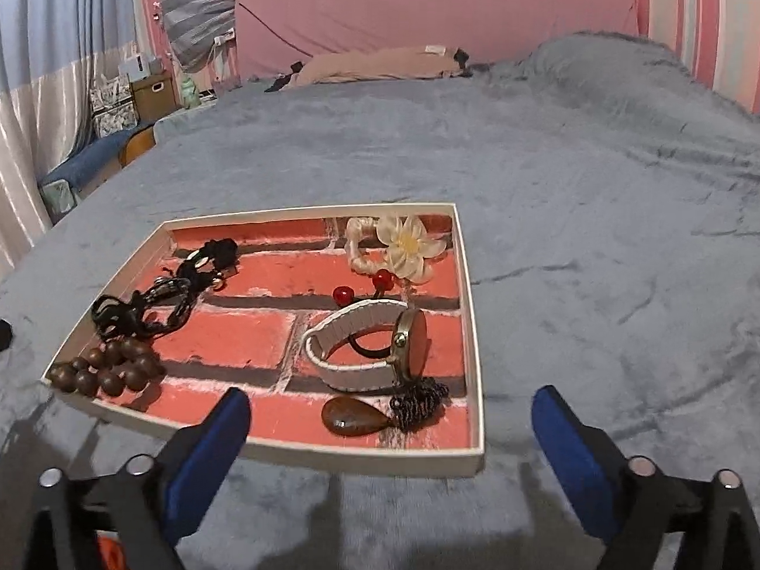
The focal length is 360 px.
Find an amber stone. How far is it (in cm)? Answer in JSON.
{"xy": [346, 417], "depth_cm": 19.7}
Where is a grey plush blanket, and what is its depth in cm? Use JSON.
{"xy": [662, 256], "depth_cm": 29.9}
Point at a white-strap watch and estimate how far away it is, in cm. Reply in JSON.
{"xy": [402, 367], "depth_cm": 19.9}
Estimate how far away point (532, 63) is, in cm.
112.0
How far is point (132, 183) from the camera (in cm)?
59.2
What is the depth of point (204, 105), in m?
1.473
